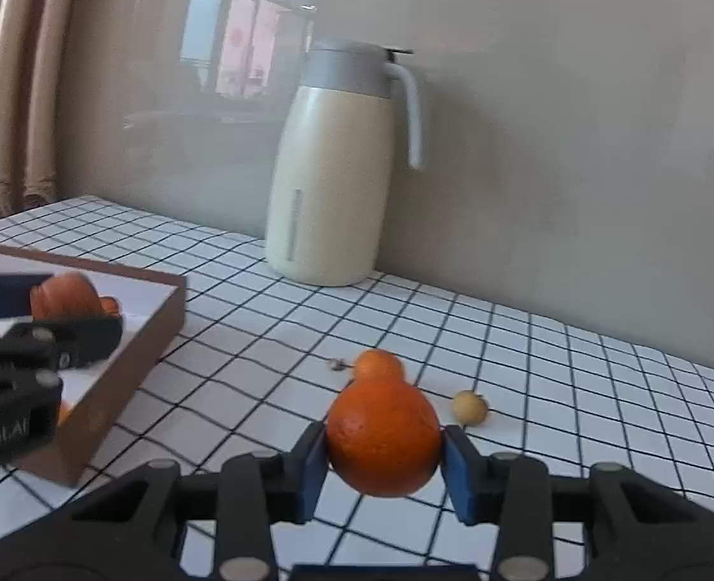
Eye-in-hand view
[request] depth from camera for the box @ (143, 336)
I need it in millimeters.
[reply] About 312mm
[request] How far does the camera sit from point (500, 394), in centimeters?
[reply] About 38.5cm
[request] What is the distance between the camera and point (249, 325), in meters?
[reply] About 0.430m
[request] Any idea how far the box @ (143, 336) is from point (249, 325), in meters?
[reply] About 0.129m
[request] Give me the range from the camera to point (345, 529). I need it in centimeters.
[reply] About 23.5cm
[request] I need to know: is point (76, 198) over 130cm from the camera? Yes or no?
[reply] No
